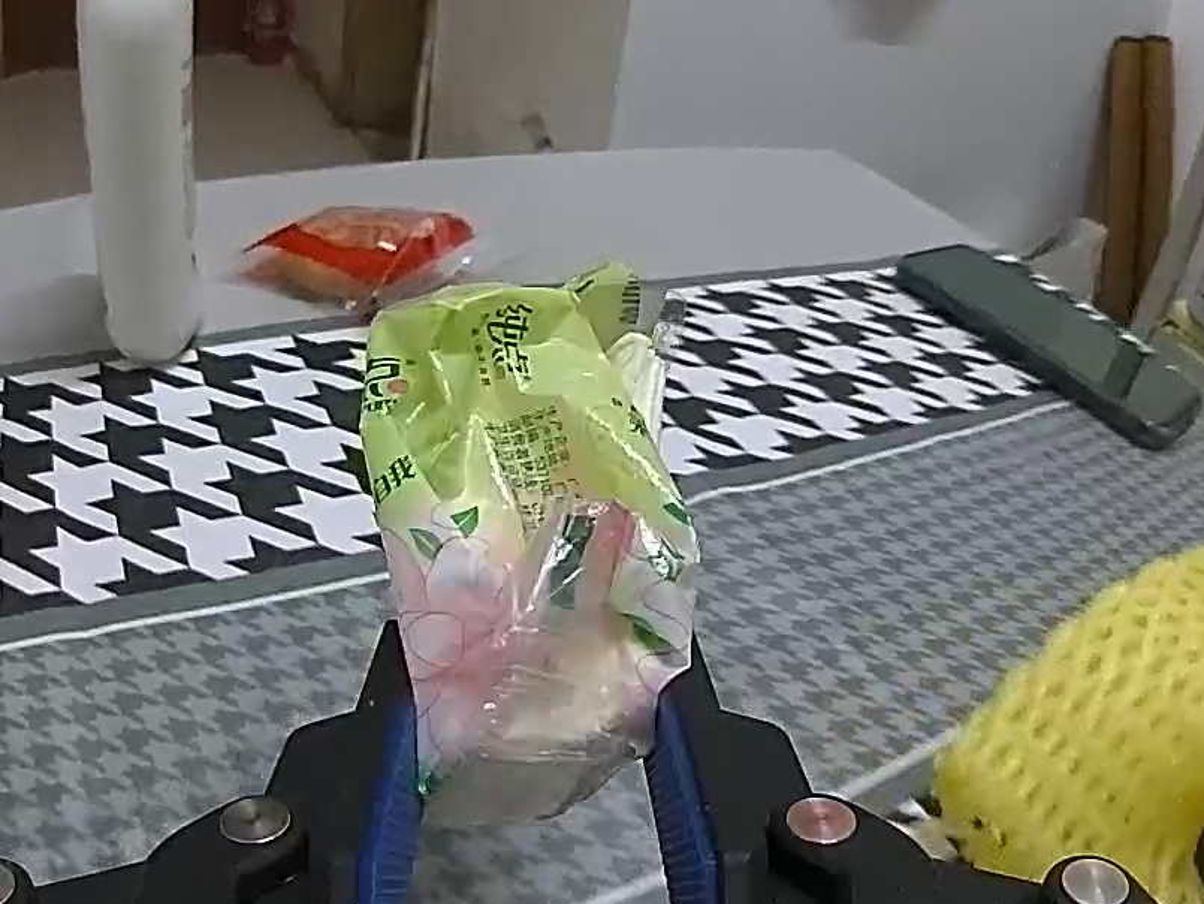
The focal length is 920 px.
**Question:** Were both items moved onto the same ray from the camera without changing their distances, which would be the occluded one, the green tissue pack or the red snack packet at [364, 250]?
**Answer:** The red snack packet.

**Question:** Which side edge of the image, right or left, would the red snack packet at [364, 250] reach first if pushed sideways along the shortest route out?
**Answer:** Left.

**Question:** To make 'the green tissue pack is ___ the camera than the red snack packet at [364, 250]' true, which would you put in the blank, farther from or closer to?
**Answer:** Closer to.

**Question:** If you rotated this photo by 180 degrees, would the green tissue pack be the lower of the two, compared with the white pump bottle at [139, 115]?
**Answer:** No.

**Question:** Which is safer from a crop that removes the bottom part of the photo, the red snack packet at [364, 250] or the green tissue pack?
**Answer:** The red snack packet.

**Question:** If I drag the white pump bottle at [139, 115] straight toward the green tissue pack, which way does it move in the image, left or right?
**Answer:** Right.

